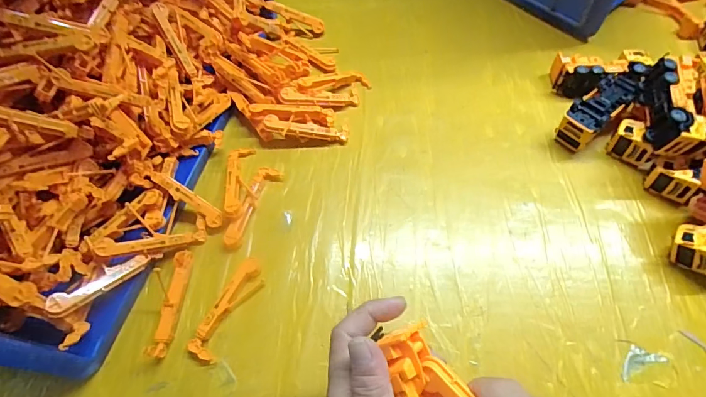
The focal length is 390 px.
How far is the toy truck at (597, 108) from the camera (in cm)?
43.9
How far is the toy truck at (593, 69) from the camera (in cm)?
47.0
